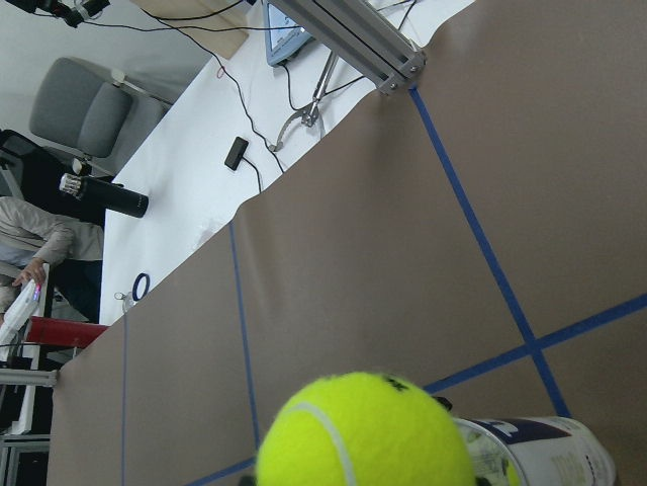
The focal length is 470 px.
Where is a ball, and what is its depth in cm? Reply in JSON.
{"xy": [356, 429], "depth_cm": 13.0}
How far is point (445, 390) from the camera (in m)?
0.47
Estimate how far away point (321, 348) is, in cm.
60.6
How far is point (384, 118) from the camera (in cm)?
62.8
